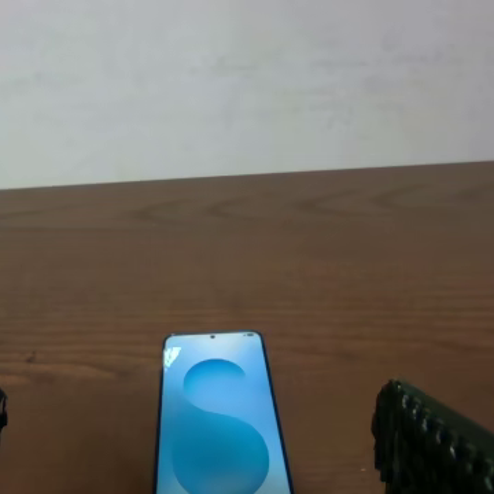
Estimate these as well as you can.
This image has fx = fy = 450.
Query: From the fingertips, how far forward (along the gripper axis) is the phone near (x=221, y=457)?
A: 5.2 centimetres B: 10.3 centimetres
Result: B
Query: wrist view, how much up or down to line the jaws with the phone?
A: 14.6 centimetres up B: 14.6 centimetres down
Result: B
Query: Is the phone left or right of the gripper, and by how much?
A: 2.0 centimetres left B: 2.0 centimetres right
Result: B
